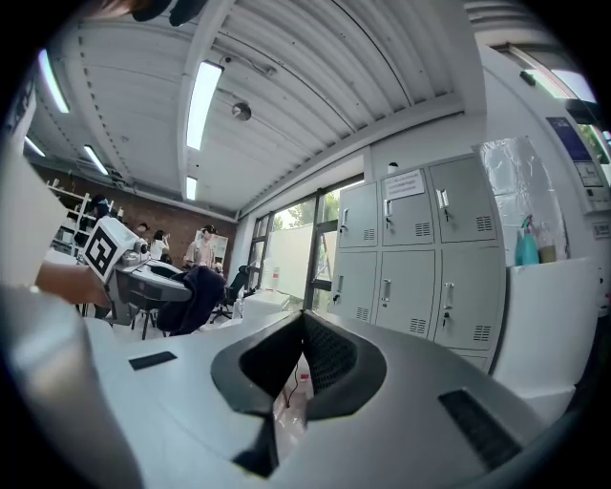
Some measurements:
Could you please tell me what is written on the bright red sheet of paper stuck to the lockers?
The sheet of paper on the lockers is actually white rather than red, and its text is too small to read.
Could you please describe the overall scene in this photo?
This is a wide, fisheye view of an indoor workspace with a pale ribbed ceiling, long ceiling lights and a row of windows. Grey metal lockers stand on the right, while a few people, chairs and shelves can be seen in the background on the left. A black gripper on a light-coloured body fills the foreground.
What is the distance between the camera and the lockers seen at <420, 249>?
It's about 0.59 m away.
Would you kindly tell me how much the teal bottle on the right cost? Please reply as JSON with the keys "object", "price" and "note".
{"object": "teal bottle", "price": null, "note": "The price cannot be determined from the photo."}
